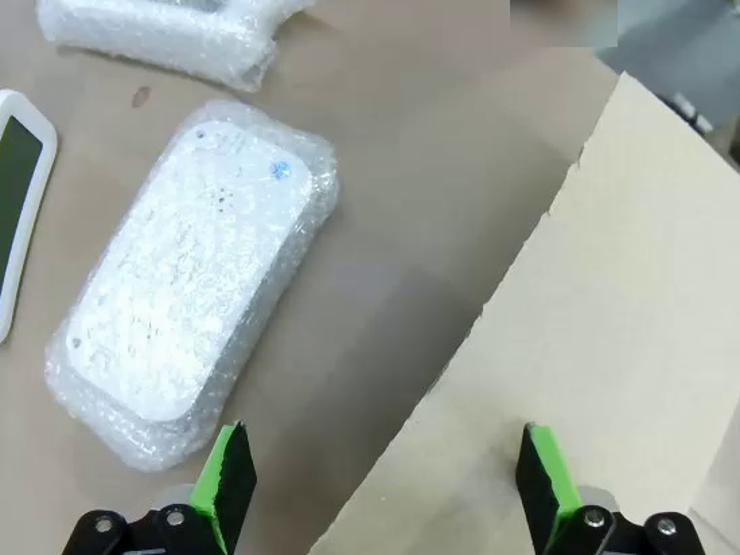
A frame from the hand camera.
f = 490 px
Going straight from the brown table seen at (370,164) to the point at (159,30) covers 14.6 cm.
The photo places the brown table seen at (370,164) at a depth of 27.5 cm.
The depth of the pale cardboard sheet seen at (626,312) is 15.7 cm.
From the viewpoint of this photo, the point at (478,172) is 28.3 cm away.
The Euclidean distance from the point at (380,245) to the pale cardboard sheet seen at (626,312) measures 14.1 cm.
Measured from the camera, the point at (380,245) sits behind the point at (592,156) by 9.3 cm.
